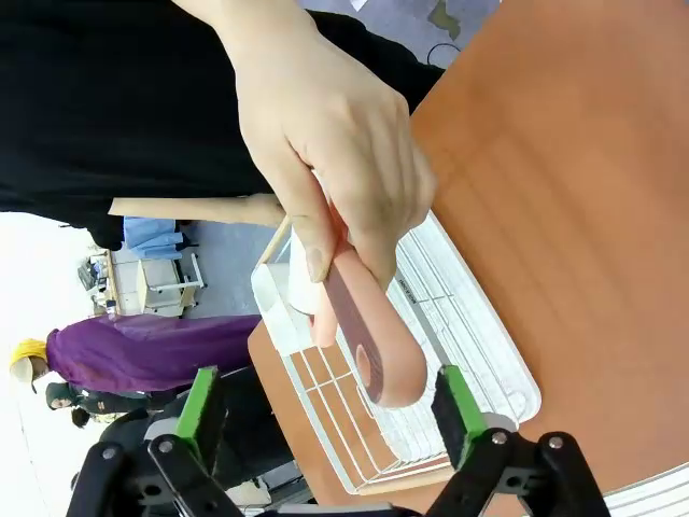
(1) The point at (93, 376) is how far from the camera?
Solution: About 1427 mm.
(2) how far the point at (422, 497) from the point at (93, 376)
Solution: About 1492 mm.
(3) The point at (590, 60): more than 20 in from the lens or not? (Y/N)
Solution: N.
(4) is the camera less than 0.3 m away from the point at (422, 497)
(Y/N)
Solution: N.
